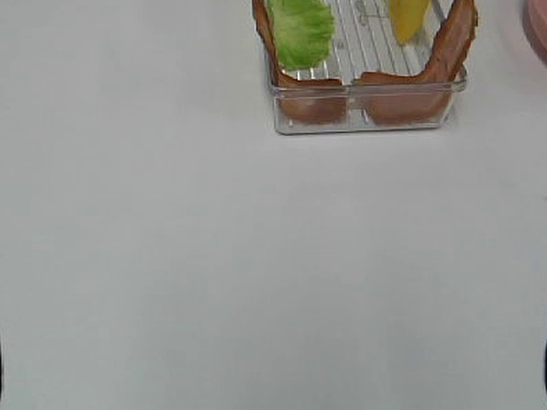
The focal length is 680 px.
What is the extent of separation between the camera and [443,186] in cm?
45.9

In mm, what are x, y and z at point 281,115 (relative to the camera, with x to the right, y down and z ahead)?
(6, -63, 476)

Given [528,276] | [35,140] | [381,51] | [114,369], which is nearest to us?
[114,369]

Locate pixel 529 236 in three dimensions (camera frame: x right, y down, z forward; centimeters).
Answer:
(16.2, 1.9, 43.8)

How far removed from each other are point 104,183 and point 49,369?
126mm

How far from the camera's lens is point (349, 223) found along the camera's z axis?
439 mm

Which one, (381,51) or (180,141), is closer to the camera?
(180,141)

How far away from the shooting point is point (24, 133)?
472 mm

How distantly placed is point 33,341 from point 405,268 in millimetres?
218

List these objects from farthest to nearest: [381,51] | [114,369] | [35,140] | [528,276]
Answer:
[381,51], [35,140], [528,276], [114,369]

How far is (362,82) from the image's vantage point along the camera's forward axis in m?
0.467

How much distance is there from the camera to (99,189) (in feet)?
1.467

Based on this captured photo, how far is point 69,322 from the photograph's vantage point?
39.2cm

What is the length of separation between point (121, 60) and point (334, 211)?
20.9 centimetres

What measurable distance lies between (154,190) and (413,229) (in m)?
0.169

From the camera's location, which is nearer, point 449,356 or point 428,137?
point 449,356

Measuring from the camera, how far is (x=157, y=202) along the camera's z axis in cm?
44.2

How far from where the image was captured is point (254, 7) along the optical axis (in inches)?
19.01

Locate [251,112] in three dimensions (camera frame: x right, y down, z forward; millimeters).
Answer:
(-16, -67, 493)

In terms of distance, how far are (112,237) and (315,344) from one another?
14.0 cm

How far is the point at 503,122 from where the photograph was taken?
49.5cm

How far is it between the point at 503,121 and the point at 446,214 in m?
0.100

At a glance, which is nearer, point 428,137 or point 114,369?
point 114,369
